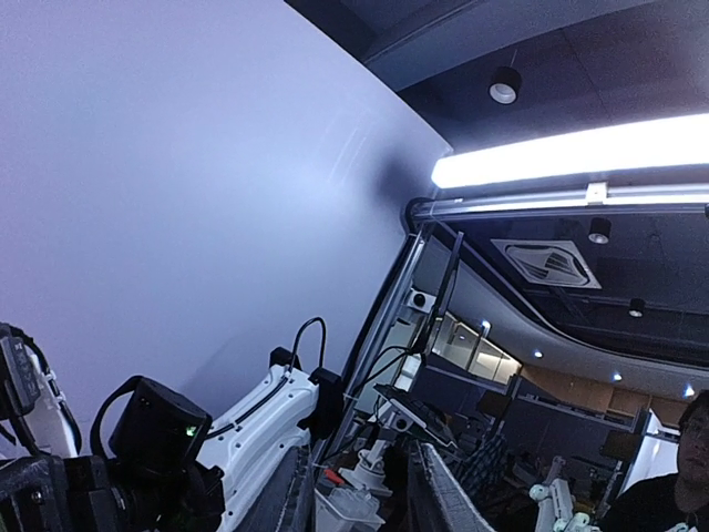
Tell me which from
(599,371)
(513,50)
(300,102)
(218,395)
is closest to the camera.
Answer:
(218,395)

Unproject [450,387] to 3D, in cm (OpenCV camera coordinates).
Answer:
(96.9, 123.5, 381.9)

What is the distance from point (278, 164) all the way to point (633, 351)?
18.126ft

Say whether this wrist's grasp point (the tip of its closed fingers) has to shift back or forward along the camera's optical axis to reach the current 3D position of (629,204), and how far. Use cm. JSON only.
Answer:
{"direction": "forward", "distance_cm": 29.9}

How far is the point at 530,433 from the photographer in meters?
3.026

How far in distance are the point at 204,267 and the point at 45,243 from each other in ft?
0.812

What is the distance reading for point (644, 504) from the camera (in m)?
0.690

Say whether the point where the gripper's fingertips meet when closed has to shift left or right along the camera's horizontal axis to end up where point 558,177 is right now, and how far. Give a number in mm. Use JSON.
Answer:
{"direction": "right", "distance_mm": 270}

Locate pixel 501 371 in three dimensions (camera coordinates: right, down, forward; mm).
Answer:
(2246, 1620, 5634)

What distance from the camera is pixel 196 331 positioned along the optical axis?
1.840ft

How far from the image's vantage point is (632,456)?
2216 mm

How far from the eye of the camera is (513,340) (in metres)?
5.274

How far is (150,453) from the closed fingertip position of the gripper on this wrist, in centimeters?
20.4

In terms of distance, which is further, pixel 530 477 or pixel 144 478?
pixel 530 477

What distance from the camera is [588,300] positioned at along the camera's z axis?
3949 millimetres

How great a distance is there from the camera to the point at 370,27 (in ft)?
9.202

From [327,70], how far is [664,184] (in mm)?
574

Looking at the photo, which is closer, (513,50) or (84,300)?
(84,300)

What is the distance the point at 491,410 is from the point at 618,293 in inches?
73.41

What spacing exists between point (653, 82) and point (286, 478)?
2.838 metres

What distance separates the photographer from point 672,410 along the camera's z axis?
4.294 meters

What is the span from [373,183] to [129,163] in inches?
16.94

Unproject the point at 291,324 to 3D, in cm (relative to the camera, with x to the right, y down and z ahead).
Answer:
(-10.7, 9.6, 64.9)

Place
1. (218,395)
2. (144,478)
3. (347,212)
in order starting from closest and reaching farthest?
(144,478)
(218,395)
(347,212)

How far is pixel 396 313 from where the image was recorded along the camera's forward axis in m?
0.738

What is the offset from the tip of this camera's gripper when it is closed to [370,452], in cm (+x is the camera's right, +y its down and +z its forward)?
(5.0, 59.5, 116.6)

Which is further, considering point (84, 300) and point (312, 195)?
point (312, 195)
